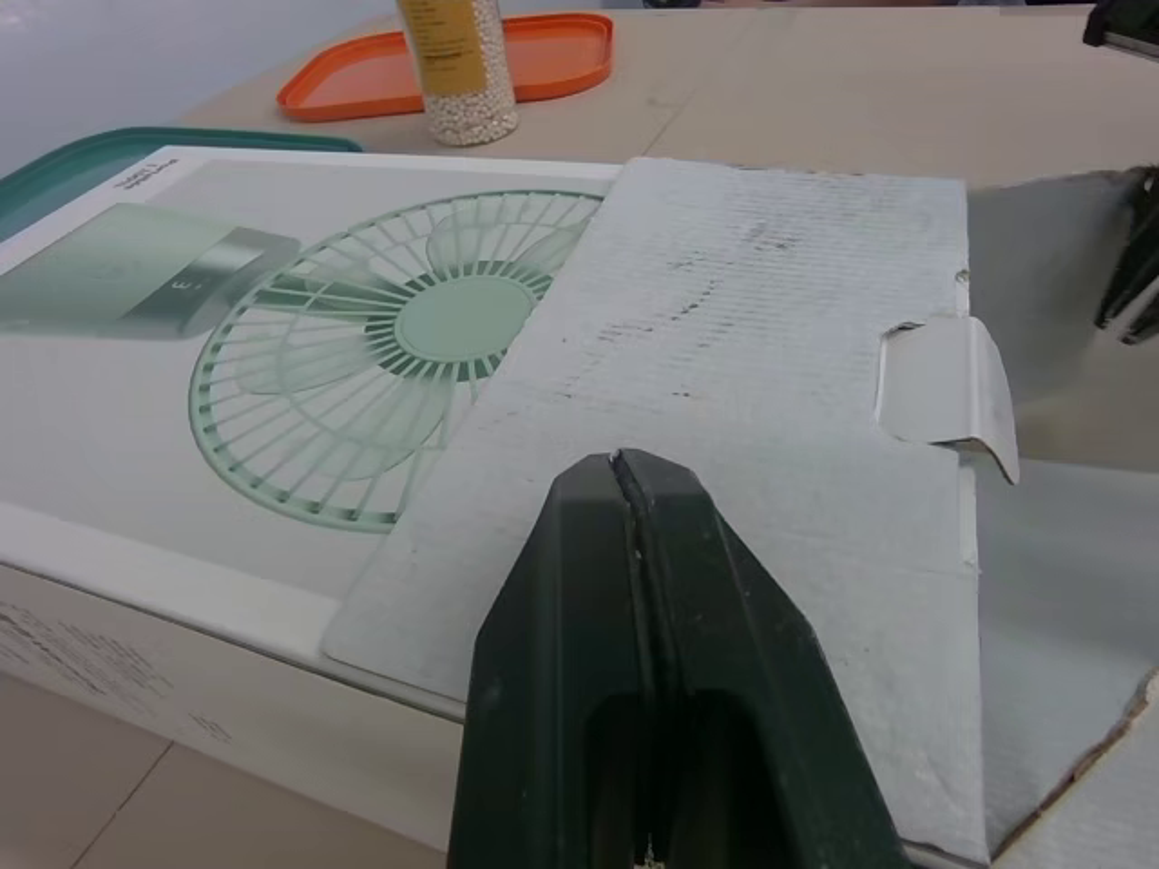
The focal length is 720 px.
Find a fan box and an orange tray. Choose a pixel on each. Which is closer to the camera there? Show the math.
Fan box: pixel (272, 328), depth ~ 15.7 cm
Orange tray: pixel (564, 40), depth ~ 58.5 cm
Depths: 15.7 < 58.5
Answer: fan box
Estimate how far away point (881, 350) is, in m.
0.126
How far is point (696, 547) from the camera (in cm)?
7.4
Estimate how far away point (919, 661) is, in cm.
8.5
